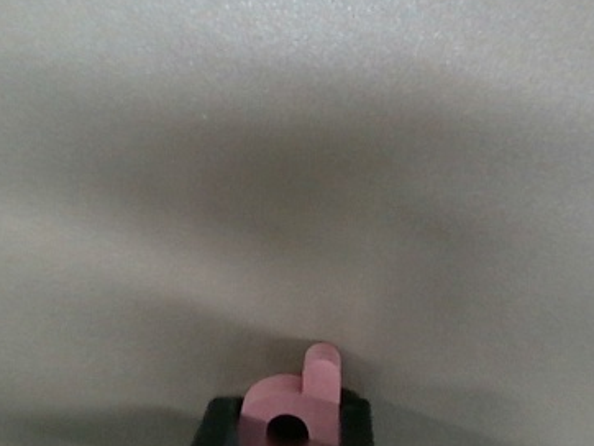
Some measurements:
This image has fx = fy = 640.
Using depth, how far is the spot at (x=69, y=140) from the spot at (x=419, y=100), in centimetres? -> 7.8cm
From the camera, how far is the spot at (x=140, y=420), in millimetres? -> Maybe 161mm.
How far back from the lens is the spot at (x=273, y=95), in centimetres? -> Roughly 13.9cm.
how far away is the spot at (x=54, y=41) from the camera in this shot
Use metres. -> 0.137m from the camera.
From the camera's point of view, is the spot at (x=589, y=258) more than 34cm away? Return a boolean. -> False
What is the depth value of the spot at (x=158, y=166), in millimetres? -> 144mm or so.
